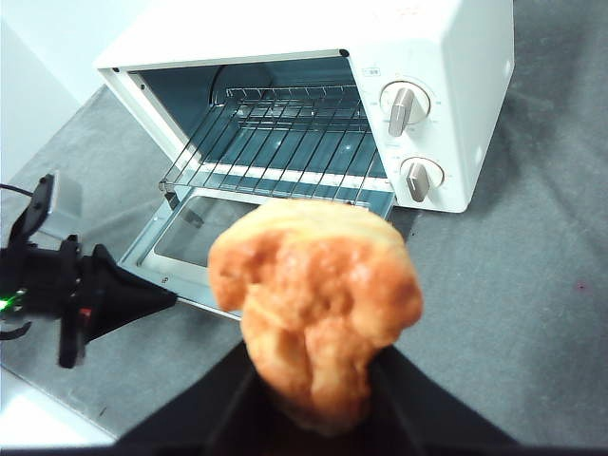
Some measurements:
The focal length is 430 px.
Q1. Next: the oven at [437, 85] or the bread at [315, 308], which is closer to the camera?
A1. the bread

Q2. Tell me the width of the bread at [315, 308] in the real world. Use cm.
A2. 3.8 cm

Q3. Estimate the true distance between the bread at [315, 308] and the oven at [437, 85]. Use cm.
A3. 24.2 cm

